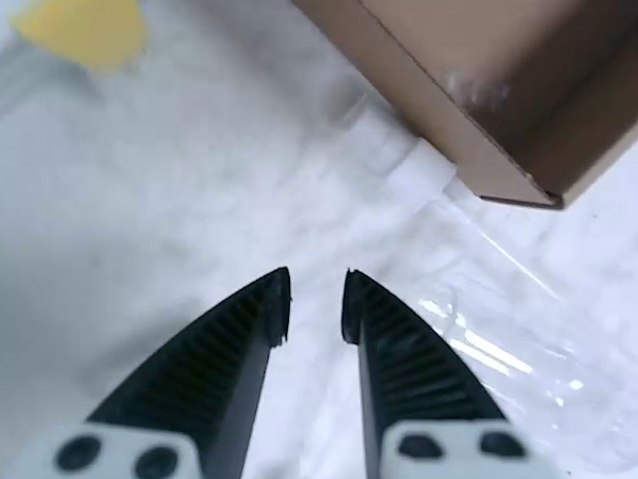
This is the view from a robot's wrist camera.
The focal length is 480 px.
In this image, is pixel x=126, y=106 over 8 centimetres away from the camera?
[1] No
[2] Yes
2

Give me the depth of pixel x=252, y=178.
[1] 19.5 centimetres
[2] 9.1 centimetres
1

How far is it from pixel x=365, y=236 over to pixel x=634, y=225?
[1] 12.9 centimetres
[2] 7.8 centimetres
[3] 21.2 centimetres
1

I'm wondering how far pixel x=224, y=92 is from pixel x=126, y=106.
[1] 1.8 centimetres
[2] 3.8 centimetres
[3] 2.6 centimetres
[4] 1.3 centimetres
2

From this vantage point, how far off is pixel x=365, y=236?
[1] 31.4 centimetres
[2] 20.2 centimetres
2

